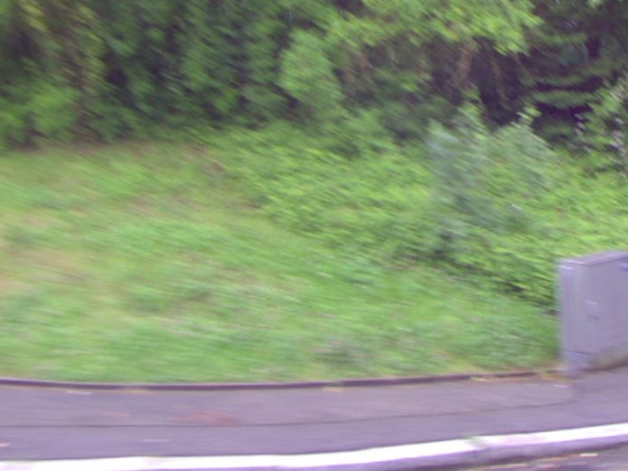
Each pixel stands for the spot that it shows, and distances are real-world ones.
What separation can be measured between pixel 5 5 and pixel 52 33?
0.78m

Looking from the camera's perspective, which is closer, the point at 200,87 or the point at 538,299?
the point at 538,299

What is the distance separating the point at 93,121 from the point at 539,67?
6.61 m

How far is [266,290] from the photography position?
8.50m

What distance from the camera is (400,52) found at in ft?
40.1

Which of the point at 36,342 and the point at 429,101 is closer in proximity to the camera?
the point at 36,342

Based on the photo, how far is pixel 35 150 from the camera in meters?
11.4

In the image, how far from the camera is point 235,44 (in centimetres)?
1201

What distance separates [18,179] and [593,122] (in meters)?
7.57

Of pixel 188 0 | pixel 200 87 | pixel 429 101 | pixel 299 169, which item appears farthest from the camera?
pixel 429 101

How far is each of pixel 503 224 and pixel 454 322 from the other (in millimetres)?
2131

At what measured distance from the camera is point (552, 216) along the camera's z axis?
10833mm

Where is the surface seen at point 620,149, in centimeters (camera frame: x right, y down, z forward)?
(442, -118, 1305)

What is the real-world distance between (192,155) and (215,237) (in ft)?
7.77

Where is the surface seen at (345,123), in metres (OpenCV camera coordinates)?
(0.40, -1.32, 11.38)

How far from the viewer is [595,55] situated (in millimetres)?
13902

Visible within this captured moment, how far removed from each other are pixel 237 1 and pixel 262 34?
2.25ft

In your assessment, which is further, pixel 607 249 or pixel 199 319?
pixel 607 249

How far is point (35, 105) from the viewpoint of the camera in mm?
11408

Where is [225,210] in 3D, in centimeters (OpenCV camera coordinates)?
(-97, -27, 1038)

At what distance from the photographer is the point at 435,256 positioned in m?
9.84

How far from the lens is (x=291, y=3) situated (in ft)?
37.5

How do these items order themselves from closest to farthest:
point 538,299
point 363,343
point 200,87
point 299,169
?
point 363,343 < point 538,299 < point 299,169 < point 200,87
